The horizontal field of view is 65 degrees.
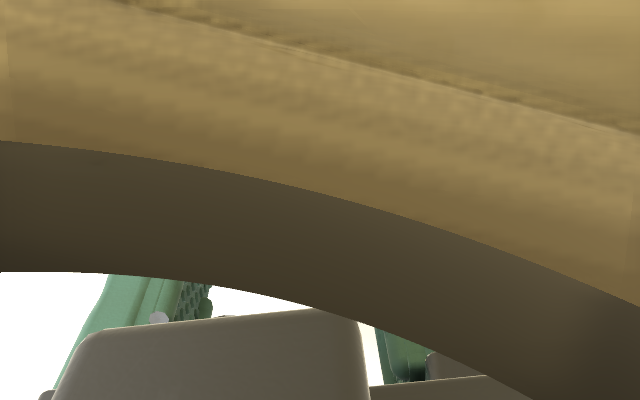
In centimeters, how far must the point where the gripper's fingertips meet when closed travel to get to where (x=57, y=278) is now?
10.1

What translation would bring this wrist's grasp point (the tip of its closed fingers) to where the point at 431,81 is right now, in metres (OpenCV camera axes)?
(0.047, -0.041, 0.006)

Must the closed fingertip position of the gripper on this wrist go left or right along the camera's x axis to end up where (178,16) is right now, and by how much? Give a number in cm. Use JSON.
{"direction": "left", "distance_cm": 3.4}

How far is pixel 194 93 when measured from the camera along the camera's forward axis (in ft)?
0.114

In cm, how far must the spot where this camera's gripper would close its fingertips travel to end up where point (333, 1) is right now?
6.8

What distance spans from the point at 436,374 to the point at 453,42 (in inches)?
4.62

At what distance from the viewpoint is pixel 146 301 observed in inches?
4.22

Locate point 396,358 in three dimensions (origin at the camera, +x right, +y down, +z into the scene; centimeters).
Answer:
(1.3, 2.8, 8.9)

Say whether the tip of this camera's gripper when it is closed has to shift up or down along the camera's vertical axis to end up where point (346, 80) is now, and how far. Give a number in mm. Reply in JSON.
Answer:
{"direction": "up", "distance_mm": 22}

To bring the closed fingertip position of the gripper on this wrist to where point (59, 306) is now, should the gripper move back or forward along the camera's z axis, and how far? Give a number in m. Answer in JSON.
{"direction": "forward", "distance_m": 0.040}

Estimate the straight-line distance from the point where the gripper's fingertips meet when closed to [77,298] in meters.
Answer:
0.099

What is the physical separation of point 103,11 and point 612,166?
0.092 meters

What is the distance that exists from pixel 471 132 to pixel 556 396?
0.040 metres

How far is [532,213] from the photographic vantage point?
0.084 feet

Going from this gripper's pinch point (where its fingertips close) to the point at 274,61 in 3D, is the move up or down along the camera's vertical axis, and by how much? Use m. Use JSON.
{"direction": "up", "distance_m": 0.026}

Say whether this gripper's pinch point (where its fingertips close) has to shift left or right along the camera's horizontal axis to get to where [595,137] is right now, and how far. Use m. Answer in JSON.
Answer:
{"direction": "right", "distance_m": 0.065}

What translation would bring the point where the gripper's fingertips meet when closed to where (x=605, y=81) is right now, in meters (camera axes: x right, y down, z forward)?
(0.106, -0.043, 0.011)

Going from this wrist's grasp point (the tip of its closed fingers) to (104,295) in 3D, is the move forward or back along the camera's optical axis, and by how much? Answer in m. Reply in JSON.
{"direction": "back", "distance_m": 0.048}

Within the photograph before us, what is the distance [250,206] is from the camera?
2.8cm

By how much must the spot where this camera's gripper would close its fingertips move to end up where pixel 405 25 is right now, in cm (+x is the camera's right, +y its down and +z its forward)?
(3.8, -5.9, 0.5)
